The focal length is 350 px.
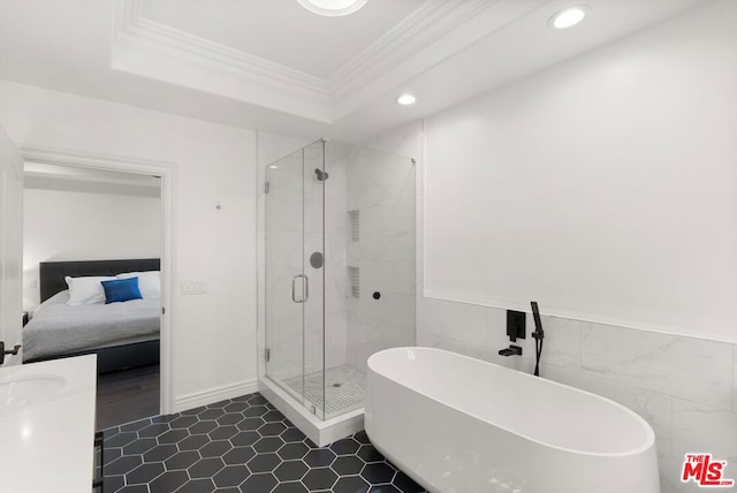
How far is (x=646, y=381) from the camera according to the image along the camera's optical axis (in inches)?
70.0

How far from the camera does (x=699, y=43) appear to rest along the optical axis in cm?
165

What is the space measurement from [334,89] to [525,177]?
171cm

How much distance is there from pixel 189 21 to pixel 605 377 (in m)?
3.17

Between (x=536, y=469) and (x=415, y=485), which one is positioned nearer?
(x=536, y=469)

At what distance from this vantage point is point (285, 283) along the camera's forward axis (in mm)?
3137

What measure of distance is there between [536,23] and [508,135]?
76 centimetres

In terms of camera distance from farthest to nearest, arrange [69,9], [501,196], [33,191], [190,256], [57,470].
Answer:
[33,191] → [190,256] → [501,196] → [69,9] → [57,470]

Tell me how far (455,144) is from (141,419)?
3.31 metres

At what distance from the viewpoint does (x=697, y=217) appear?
1.66 meters

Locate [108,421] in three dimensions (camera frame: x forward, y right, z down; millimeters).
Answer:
(2762, -2052, 1378)

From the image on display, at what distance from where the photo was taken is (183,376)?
9.59 ft

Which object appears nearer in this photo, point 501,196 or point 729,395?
point 729,395

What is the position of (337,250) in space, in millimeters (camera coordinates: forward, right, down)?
(3262, -285, 38)

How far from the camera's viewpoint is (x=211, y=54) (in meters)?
2.42

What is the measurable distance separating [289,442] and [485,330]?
159 cm

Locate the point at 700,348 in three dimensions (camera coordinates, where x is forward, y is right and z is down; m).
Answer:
(1.61, 1.53, 0.47)

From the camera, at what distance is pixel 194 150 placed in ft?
9.74

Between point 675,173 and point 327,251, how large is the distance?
2348 mm

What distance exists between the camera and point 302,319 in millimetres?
3002

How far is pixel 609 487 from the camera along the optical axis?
1276 millimetres

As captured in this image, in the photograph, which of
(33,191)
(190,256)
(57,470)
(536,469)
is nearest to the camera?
(57,470)

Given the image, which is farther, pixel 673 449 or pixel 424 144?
pixel 424 144
